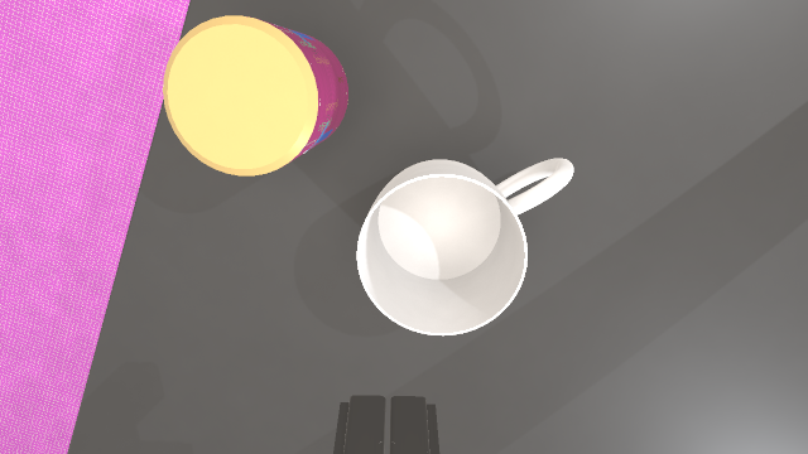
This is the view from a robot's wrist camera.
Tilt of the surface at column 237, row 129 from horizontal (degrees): 0 deg
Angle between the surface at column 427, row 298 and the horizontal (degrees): 87 deg
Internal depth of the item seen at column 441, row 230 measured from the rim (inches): 3.0 inches
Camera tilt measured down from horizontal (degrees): 74 deg
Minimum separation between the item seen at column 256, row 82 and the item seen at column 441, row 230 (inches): 1.8 inches
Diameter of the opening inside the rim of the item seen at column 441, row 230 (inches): 3.5 inches
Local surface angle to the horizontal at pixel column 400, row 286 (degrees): 87 deg
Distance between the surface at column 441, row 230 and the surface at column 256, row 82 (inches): 6.6 inches
